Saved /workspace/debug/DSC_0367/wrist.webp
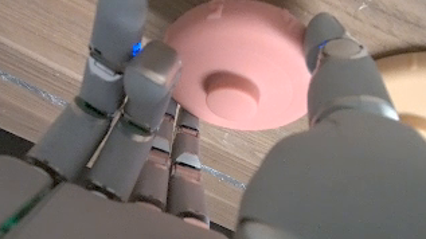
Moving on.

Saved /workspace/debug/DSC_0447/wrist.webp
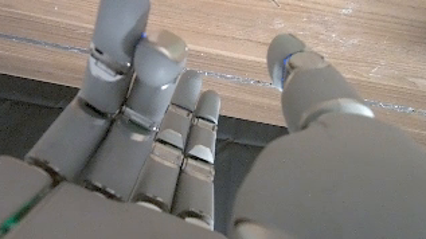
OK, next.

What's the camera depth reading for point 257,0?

9.6 inches

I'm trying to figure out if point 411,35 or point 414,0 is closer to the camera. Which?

point 414,0

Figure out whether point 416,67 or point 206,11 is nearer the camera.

point 206,11

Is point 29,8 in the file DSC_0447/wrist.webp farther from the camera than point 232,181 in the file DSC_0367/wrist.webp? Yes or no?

no

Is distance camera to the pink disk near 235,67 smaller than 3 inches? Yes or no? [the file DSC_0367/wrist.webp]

no

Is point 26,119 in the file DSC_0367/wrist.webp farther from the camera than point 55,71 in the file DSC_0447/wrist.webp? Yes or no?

no

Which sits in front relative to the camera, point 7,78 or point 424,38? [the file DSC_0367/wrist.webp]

point 424,38

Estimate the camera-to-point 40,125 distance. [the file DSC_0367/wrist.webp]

17.3 inches

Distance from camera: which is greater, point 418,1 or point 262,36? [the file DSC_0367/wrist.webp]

point 418,1

